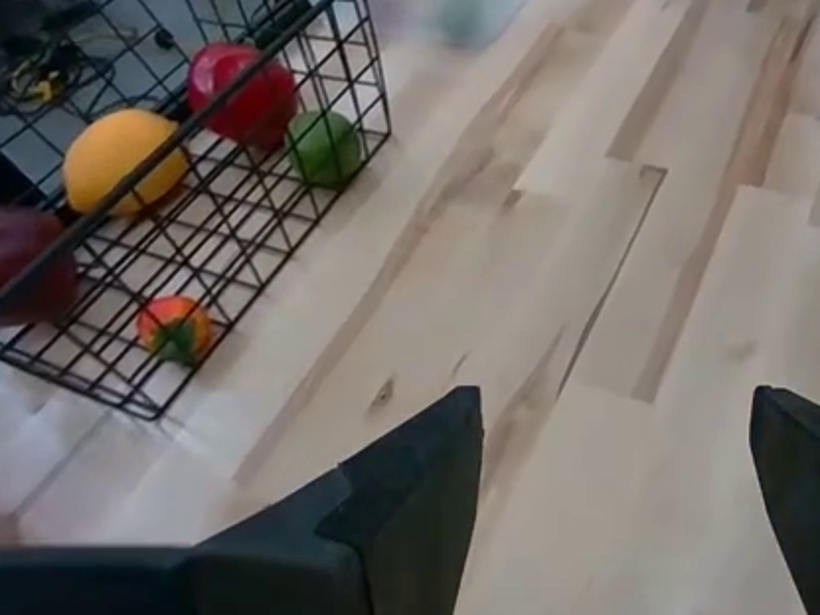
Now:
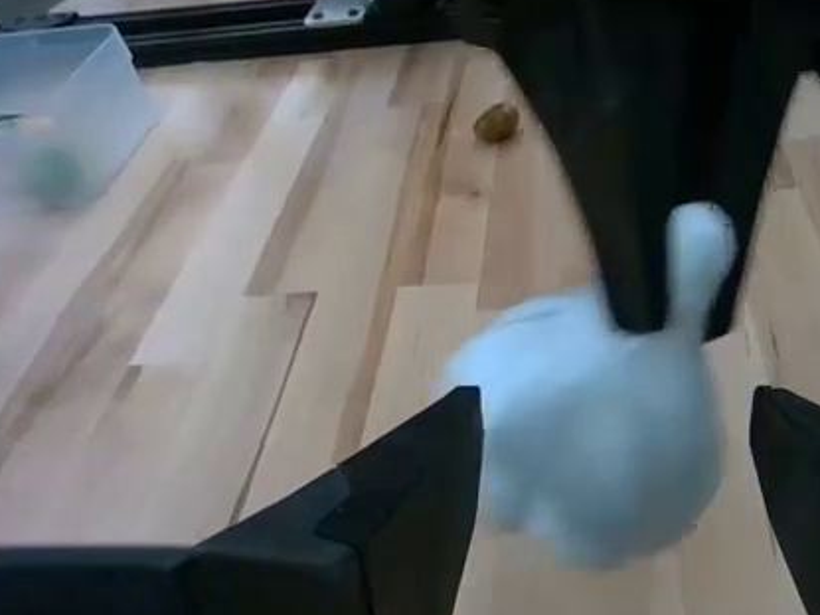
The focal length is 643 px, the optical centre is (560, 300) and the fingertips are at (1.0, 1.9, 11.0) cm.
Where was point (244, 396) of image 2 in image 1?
[601, 238]
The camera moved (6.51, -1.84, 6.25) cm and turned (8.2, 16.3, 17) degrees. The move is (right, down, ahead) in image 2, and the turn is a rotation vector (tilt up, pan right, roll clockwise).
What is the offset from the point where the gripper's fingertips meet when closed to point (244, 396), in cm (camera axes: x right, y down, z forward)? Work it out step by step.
Same point in image 1: (601, 238)
Lens distortion: small
With the camera's turn undone = (601, 238) rotated by (-8.2, -16.3, -17) degrees = (412, 347)
Shift in x = 412 − 244 = 168 px
Pixels from centre = 412 − 560 = -148 px
Depth = (focal length × move right − pixels from centre × move ahead) ÷ shift = (643 × 6.51 − (-148) × 6.25) ÷ 168 = (4185.93 − (-925)) ÷ 168 = 5110.93 ÷ 168 = 30.4 cm
Right of the camera ≈ -15.2 cm
Down from the camera ≈ 4.6 cm
From the fingertips = (right, down, depth) − fingertips = (-15.2, 4.6, 30.4) − (1.0, 1.9, 11.0) = (-16.2, 2.7, 19.4) cm
Between the fingers? no
